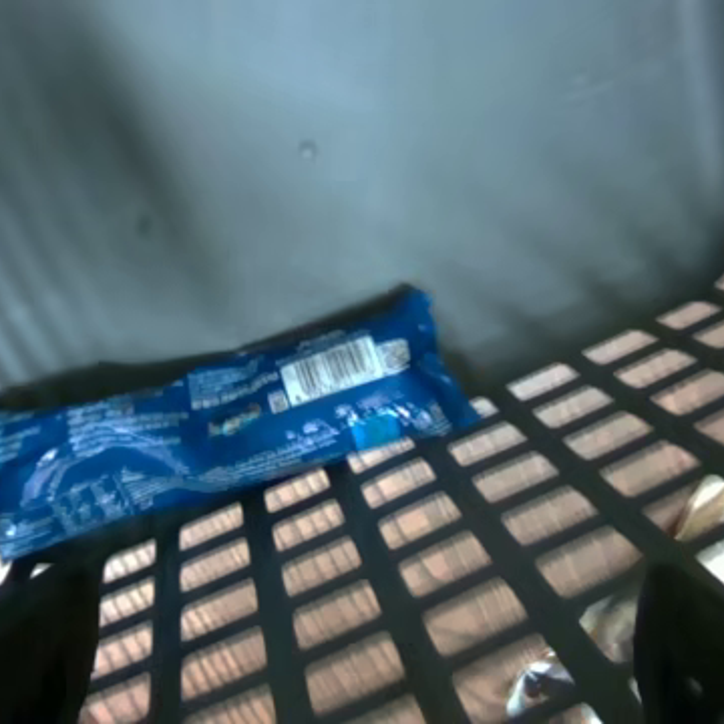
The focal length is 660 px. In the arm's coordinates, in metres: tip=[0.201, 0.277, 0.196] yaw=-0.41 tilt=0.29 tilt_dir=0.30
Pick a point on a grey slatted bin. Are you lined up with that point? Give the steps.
Grey slatted bin: pixel (352, 596)
Where the gripper would land: (258, 331)
Gap right in the picture: about 0.020 m
Gap up in the picture: about -0.063 m
Picture right, in the arm's axes = (cos(yaw), sin(yaw)) = (cos(-0.41), sin(-0.41)) = (0.917, -0.399)
Picture up, in the arm's axes = (-sin(yaw), cos(yaw)) = (0.399, 0.917)
Move = gap right * picture right + gap up * picture up = 0.020 * (0.917, -0.399) + (-0.063) * (0.399, 0.917) = (-0.007, -0.066) m
New position = tip + move = (0.201, 0.277) + (-0.007, -0.066) = (0.194, 0.211) m
Distance to move = sqrt((-0.007)^2 + (-0.066)^2) = 0.066 m
Lined up (within 0.02 m)? 0.066 >= 0.02, so no
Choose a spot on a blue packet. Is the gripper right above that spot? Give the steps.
Blue packet: pixel (268, 413)
Where the gripper would land: (258, 331)
Gap right in the picture: about 0.001 m
Gap up in the picture: about -0.025 m
Picture right, in the arm's axes = (cos(yaw), sin(yaw)) = (cos(-0.41), sin(-0.41)) = (0.917, -0.399)
Picture up, in the arm's axes = (-sin(yaw), cos(yaw)) = (0.399, 0.917)
Move = gap right * picture right + gap up * picture up = 0.001 * (0.917, -0.399) + (-0.025) * (0.399, 0.917) = (-0.009, -0.023) m
New position = tip + move = (0.201, 0.277) + (-0.009, -0.023) = (0.192, 0.254) m
Distance to move = sqrt((-0.009)^2 + (-0.023)^2) = 0.025 m
Lined up (within 0.02 m)? 0.025 >= 0.02, so no
